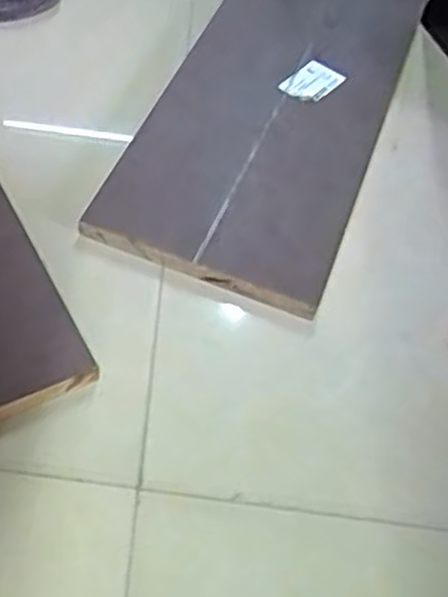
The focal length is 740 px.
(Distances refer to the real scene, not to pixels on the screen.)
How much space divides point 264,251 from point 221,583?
0.25 metres

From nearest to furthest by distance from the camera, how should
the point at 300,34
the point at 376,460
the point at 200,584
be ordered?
the point at 200,584
the point at 376,460
the point at 300,34

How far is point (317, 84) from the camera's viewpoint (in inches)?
29.57

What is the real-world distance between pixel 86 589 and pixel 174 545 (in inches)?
2.39

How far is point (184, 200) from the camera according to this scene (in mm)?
635

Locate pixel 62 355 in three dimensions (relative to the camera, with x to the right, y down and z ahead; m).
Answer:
(-0.118, 0.041, 0.534)

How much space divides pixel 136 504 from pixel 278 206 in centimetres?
28.1

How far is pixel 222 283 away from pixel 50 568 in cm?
25.1

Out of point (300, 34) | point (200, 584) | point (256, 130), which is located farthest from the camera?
point (300, 34)

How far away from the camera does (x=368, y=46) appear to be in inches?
31.71

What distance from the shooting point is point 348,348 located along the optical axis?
57.9 cm

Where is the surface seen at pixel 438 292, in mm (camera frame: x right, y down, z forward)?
(165, -5, 614)

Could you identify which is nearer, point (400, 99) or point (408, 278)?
point (408, 278)

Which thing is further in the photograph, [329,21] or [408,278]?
[329,21]

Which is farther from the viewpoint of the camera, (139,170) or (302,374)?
(139,170)

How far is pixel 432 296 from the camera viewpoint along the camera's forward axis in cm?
61.1

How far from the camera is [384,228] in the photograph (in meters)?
0.65

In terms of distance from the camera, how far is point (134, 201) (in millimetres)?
648

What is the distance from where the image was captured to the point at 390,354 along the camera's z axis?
1.900 feet

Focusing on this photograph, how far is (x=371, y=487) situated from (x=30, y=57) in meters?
0.51

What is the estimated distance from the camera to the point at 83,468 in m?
0.49

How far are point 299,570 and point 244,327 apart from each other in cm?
18.3

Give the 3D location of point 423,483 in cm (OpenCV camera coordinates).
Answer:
(12.9, 12.2, 52.4)
